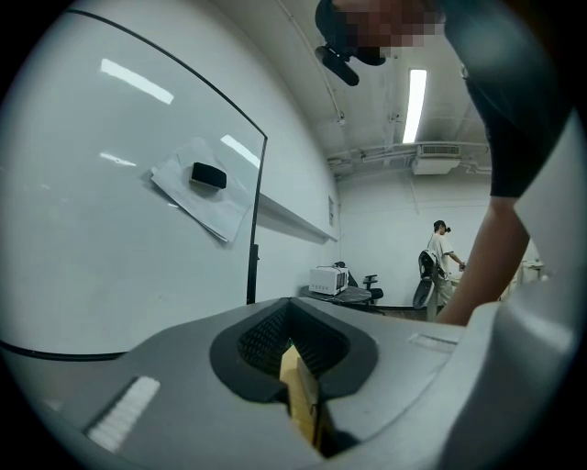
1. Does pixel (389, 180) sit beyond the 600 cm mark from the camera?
No.
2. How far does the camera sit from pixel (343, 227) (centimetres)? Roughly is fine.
325 cm.
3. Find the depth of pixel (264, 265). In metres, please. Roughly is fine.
1.13 m.
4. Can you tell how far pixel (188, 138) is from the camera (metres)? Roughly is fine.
0.31 m.
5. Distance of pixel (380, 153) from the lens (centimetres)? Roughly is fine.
246 cm.
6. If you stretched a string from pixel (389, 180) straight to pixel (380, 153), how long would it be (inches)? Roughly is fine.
30 in.
